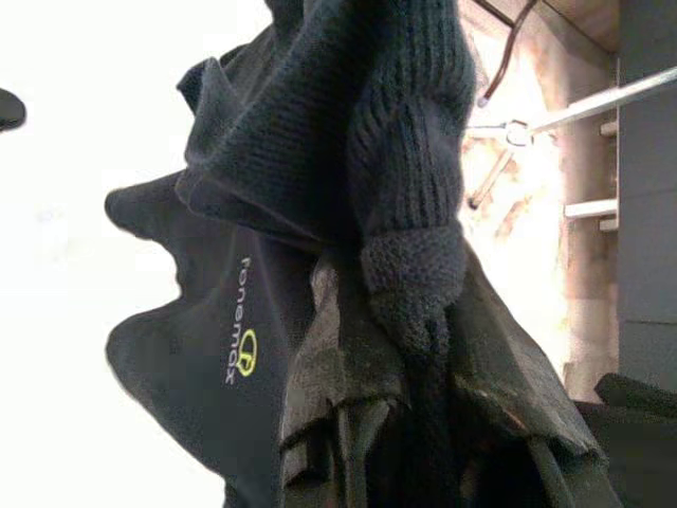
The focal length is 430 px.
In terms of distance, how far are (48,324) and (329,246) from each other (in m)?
0.779

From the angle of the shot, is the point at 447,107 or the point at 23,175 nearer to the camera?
the point at 447,107

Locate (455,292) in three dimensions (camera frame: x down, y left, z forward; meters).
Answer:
(0.007, -0.017, 0.061)

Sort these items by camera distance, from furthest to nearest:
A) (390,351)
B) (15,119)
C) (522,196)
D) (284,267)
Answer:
1. (522,196)
2. (15,119)
3. (284,267)
4. (390,351)

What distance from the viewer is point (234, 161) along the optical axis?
0.077m

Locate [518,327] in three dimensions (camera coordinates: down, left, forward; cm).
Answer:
(1.2, -2.6, 6.3)

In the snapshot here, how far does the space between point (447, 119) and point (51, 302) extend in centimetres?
80.1

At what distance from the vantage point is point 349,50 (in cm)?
6.5

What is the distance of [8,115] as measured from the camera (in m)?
0.603

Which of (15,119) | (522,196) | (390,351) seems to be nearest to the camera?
(390,351)

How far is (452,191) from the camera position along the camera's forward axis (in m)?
0.061

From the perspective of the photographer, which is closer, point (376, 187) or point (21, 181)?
point (376, 187)

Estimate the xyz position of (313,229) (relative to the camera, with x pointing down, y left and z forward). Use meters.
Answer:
(-0.003, 0.005, 0.083)

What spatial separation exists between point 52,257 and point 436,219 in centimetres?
79.3

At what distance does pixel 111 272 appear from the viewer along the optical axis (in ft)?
2.407

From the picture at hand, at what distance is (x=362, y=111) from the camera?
2.49 inches

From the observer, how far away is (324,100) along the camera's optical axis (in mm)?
69

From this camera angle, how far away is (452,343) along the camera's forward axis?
0.196ft

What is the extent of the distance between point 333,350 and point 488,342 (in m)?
0.021

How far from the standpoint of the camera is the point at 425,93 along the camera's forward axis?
0.061 meters

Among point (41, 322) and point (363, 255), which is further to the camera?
point (41, 322)
